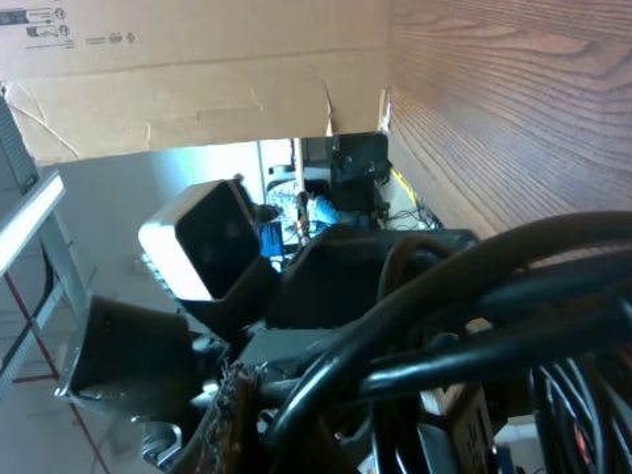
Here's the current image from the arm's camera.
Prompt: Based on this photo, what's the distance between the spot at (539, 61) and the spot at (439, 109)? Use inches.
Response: Around 8.4in.

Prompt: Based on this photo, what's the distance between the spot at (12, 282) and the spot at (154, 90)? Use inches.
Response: Around 150.8in.

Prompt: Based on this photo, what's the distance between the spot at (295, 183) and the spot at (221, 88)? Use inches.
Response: Around 111.6in.

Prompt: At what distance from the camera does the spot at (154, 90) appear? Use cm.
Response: It's roughly 73.4cm from the lens.

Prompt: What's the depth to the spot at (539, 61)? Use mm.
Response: Close to 385mm.

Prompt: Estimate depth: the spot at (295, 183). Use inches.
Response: It's roughly 141.0in from the lens.

